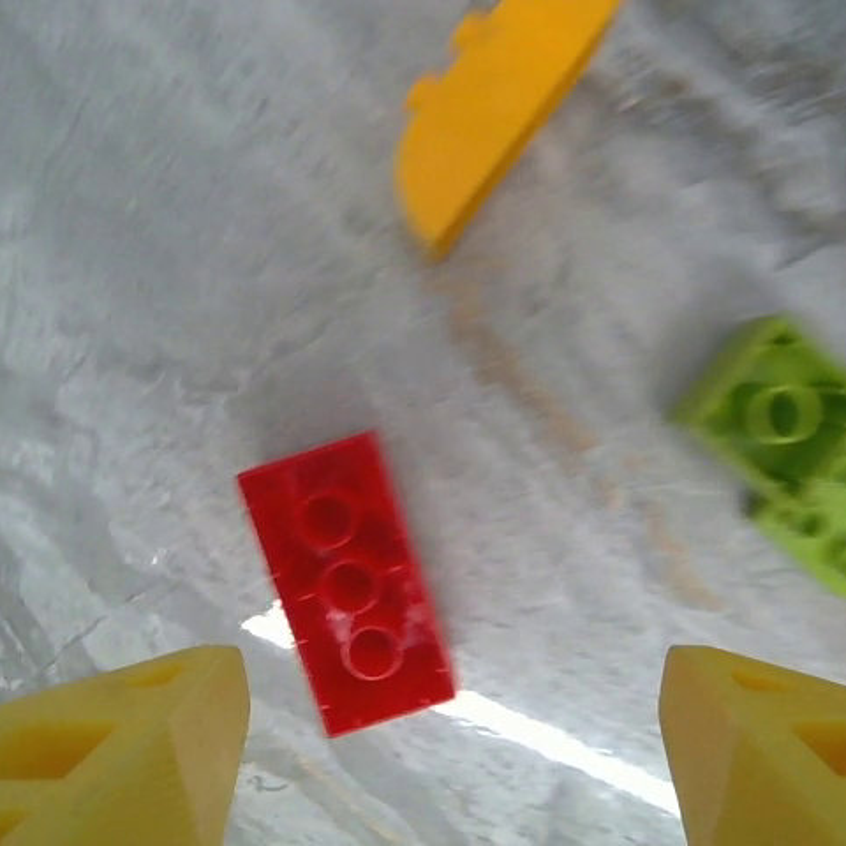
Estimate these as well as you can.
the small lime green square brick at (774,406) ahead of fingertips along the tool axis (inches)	3
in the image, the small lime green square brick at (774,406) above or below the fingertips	above
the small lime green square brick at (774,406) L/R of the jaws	right
